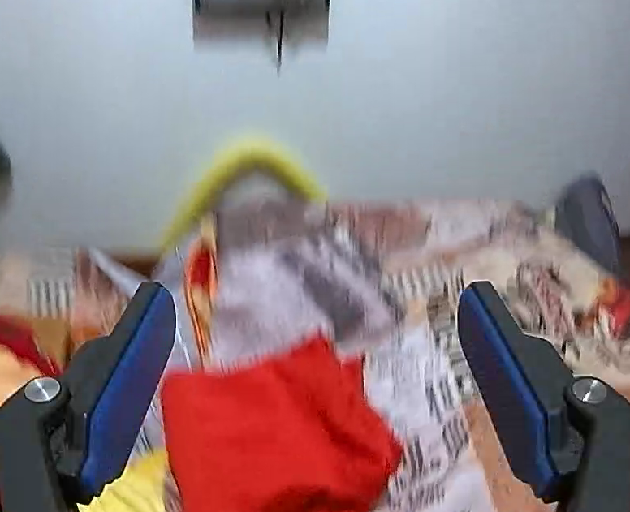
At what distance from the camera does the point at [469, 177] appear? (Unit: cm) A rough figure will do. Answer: 167 cm
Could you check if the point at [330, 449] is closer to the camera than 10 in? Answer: nope
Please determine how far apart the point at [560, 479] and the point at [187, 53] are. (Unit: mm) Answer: 1497 mm
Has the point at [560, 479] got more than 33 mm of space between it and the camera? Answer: yep
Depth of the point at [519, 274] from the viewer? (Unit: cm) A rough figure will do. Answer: 76 cm
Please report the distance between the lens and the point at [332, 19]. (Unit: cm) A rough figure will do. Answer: 137 cm
